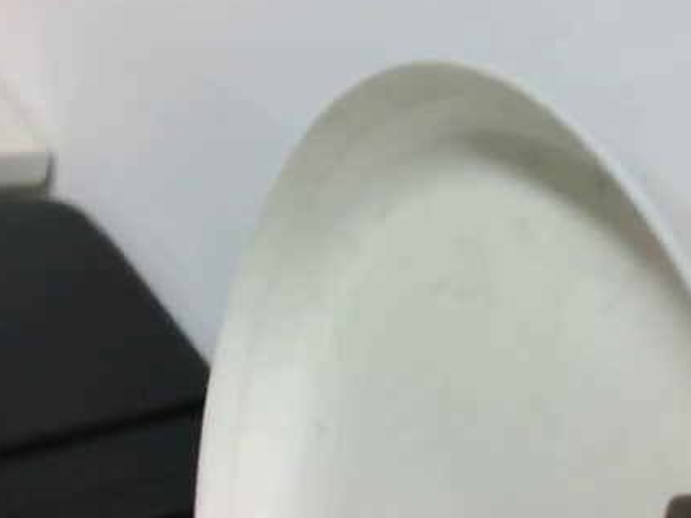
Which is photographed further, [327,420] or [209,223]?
[209,223]

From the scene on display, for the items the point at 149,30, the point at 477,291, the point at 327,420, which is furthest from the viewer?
the point at 149,30

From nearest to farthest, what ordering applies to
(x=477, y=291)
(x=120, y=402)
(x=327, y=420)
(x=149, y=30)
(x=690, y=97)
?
(x=477, y=291) < (x=327, y=420) < (x=690, y=97) < (x=120, y=402) < (x=149, y=30)

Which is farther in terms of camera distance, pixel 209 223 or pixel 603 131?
pixel 209 223

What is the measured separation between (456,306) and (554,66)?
0.305 metres

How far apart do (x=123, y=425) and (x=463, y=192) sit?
1.401 feet

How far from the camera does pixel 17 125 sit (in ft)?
2.937

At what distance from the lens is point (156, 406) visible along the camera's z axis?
1.980 feet

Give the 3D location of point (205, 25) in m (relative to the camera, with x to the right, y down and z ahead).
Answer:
(-0.094, -0.157, 0.682)

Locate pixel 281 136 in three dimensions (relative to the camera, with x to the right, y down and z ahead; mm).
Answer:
(-41, -78, 639)

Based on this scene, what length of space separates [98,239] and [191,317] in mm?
90

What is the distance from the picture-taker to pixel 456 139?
0.194 metres

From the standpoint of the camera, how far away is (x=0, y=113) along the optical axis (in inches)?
35.51

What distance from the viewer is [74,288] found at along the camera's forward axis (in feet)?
2.202

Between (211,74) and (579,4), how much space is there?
30.1 centimetres

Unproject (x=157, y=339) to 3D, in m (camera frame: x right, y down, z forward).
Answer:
(-0.124, 0.053, 0.656)

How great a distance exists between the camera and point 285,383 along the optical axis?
0.254 m

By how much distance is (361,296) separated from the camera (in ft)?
0.753

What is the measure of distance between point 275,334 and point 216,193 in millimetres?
461

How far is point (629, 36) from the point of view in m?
0.442

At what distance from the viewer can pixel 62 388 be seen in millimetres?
598

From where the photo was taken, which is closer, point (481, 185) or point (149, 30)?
point (481, 185)
